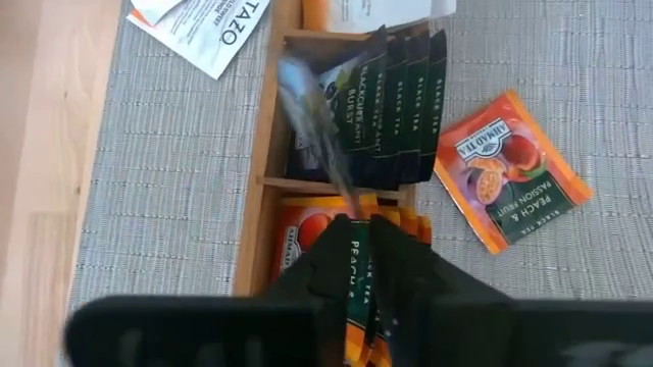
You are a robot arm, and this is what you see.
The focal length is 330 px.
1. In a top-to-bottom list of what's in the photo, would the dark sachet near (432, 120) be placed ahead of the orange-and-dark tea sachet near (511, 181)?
yes
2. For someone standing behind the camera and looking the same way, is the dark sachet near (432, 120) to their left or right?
right
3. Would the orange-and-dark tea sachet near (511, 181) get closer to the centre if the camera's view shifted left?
no
